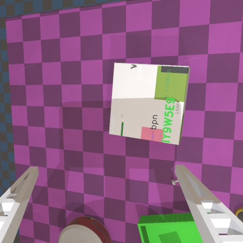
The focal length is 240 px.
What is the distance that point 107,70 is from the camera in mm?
357

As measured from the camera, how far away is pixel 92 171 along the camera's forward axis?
1.277 ft

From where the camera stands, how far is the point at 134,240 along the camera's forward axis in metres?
0.383

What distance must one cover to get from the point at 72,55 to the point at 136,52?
4.04 inches

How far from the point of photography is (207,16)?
1.008 feet

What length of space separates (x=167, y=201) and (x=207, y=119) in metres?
0.132

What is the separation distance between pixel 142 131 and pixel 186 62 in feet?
0.356

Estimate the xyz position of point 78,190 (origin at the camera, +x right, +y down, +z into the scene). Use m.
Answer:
(-0.073, 0.116, 0.402)

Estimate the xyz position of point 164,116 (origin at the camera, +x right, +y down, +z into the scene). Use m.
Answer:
(0.053, -0.007, 0.301)

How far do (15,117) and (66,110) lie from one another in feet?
0.357

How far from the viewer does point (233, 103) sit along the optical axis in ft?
1.025

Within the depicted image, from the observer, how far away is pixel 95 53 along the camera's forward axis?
0.359 metres

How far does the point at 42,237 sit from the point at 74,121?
234 mm

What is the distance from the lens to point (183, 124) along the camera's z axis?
1.097 ft

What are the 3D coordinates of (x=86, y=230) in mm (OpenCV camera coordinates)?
(-53, 168, 368)

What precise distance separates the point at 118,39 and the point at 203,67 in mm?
122

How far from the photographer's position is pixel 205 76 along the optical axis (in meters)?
0.318

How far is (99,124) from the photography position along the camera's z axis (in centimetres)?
37.3
